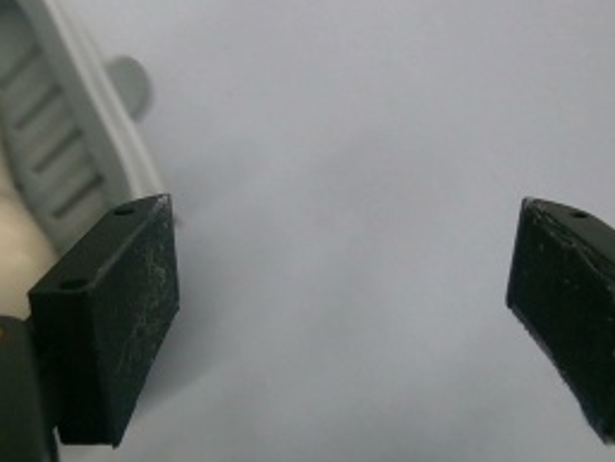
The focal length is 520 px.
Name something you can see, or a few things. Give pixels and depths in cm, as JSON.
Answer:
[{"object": "grey soap dish", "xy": [63, 135], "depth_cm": 15.6}]

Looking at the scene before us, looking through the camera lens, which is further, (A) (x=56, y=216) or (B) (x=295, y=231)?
(B) (x=295, y=231)

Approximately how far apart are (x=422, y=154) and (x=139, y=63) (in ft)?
0.377

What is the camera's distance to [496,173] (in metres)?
0.196

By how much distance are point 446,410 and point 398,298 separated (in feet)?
0.131

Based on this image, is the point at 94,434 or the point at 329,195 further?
the point at 329,195

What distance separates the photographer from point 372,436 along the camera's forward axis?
16.4 cm

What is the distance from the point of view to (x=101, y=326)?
0.249 feet

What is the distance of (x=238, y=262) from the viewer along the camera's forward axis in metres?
0.181

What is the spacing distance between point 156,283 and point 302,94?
12.5cm

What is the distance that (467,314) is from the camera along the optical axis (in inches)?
7.02

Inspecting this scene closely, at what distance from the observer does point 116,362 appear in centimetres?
8.0

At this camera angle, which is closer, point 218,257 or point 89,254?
point 89,254

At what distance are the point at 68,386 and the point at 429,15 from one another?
0.202m

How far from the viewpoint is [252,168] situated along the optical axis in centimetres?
19.2

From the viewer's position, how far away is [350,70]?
20.8 centimetres

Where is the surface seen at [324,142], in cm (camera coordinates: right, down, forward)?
(0.6, -3.3, 19.7)

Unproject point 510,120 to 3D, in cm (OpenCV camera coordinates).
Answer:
(8.0, -4.3, 20.4)
